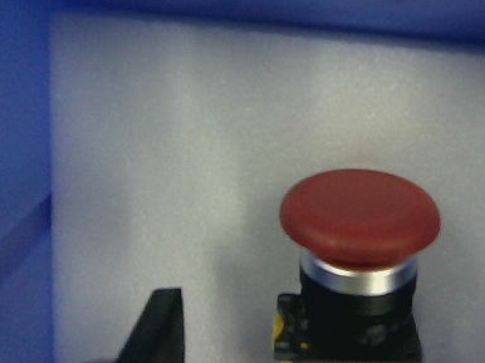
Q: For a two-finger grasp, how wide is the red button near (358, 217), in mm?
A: 40 mm
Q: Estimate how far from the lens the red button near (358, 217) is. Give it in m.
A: 0.142 m
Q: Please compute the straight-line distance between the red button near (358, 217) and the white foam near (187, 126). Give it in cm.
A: 5.4 cm
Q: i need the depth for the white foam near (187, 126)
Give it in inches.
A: 6.4 in
